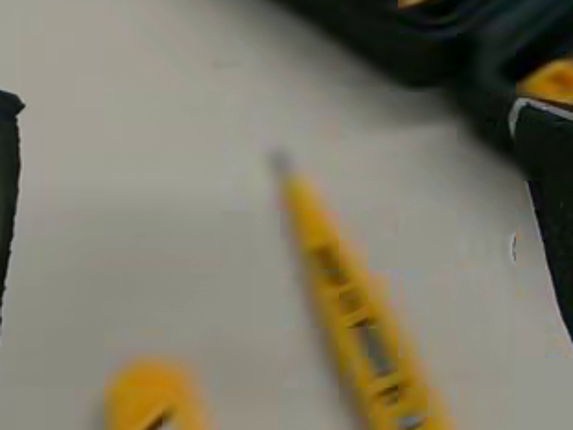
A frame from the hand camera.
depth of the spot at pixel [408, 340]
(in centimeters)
~22.1cm

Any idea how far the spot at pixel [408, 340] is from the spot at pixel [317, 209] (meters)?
~0.056m

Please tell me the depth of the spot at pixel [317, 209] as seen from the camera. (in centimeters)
~25.2cm

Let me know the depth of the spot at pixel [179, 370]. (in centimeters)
~21.5cm

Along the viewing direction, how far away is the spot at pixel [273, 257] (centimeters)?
~24.2cm

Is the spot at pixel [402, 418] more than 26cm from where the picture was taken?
no

